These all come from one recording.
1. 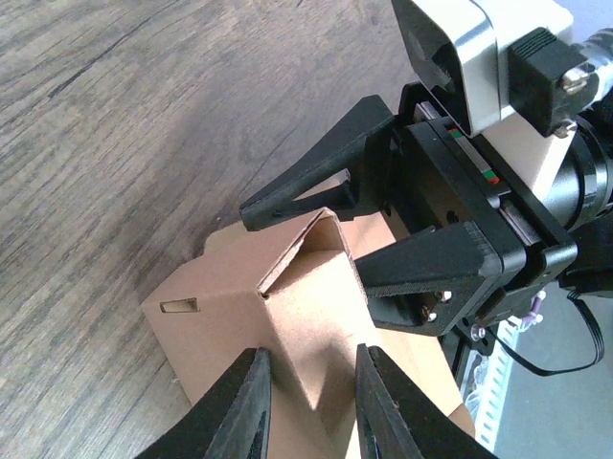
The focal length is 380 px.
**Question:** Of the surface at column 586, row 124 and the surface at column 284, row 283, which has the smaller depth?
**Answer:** The surface at column 284, row 283.

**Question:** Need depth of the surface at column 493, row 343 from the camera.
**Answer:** 360 mm.

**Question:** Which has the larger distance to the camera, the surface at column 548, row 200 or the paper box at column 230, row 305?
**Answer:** The surface at column 548, row 200.

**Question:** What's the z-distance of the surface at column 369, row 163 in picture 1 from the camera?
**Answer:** 171 mm.

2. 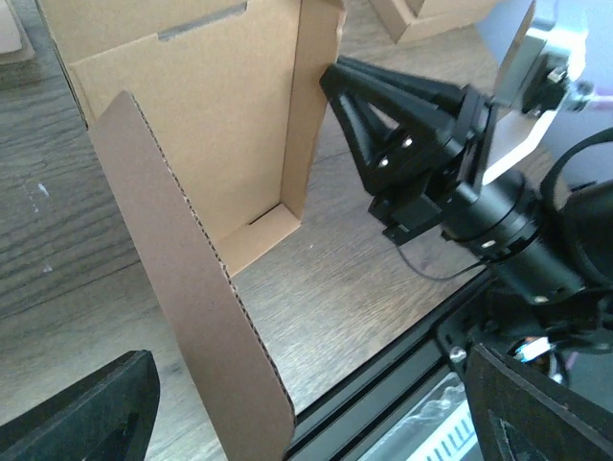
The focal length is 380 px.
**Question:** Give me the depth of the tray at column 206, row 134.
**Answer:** 219 mm.

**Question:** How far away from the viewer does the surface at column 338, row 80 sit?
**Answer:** 216 mm.

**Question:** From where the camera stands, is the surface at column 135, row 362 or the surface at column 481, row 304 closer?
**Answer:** The surface at column 135, row 362.

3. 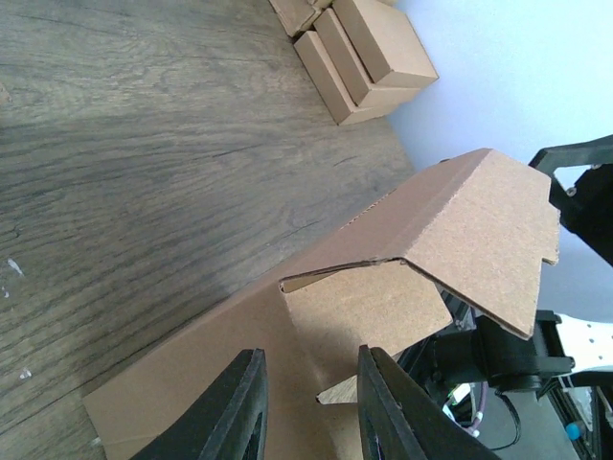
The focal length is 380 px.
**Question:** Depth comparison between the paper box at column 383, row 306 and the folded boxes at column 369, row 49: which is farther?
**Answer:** The folded boxes.

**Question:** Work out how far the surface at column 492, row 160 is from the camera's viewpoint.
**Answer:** 156 mm.

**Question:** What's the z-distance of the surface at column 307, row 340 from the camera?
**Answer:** 110 mm.

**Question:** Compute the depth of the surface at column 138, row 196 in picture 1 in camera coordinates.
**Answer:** 197 mm.

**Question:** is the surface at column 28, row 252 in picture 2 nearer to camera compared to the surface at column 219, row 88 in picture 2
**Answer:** No.

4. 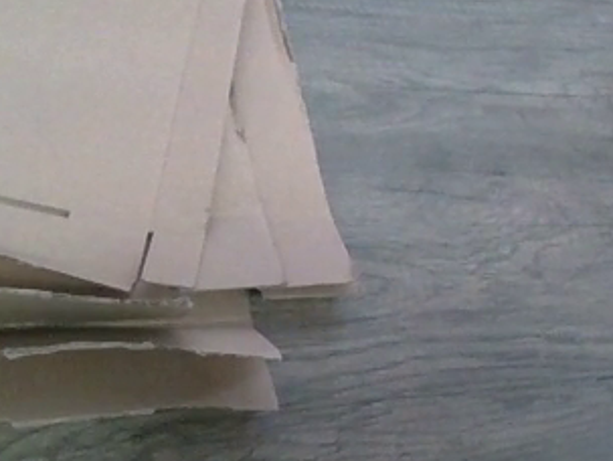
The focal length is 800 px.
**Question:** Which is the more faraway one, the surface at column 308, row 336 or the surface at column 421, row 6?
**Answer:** The surface at column 421, row 6.

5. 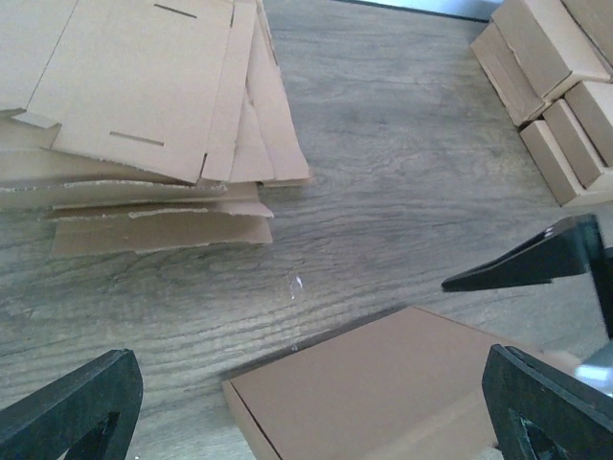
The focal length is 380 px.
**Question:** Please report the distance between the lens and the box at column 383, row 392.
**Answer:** 250 mm.

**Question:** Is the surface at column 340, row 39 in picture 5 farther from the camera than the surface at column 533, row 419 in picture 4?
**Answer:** Yes.

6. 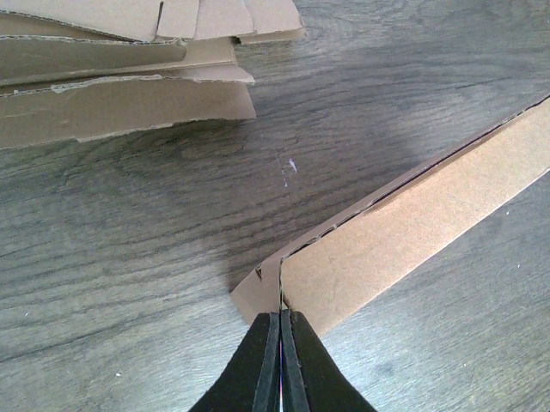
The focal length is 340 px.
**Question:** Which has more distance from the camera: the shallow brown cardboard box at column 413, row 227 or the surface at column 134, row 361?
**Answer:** The surface at column 134, row 361.

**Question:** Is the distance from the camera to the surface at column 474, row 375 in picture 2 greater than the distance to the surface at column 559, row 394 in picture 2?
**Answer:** Yes.

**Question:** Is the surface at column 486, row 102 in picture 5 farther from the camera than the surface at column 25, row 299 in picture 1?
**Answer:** Yes.

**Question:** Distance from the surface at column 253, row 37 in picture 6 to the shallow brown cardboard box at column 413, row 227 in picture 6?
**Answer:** 202 mm.

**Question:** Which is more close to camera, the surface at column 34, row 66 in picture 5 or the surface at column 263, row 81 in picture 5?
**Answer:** The surface at column 34, row 66 in picture 5.

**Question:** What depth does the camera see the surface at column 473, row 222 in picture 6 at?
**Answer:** 140 mm.

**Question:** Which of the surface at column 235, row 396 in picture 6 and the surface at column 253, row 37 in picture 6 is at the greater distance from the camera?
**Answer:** The surface at column 253, row 37 in picture 6.

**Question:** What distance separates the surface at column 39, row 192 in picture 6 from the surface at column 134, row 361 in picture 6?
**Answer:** 129 mm.

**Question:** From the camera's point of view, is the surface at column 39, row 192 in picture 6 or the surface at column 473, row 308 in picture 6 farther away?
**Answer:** The surface at column 473, row 308 in picture 6.

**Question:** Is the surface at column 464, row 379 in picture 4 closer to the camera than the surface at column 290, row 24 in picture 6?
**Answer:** No.

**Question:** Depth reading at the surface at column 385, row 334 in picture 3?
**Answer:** 125 mm.

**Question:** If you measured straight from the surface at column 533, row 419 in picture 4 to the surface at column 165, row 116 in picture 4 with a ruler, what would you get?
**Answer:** 271 mm.

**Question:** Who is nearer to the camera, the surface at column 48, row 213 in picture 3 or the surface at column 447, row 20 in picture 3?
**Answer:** The surface at column 48, row 213 in picture 3.

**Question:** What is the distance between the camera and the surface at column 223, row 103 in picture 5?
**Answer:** 412 mm.

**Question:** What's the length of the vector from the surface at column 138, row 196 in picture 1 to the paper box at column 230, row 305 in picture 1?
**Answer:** 126 mm.

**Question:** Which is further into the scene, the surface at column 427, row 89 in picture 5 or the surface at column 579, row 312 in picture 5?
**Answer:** The surface at column 427, row 89 in picture 5.

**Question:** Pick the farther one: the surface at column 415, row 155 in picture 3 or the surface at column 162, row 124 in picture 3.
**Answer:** The surface at column 415, row 155 in picture 3.

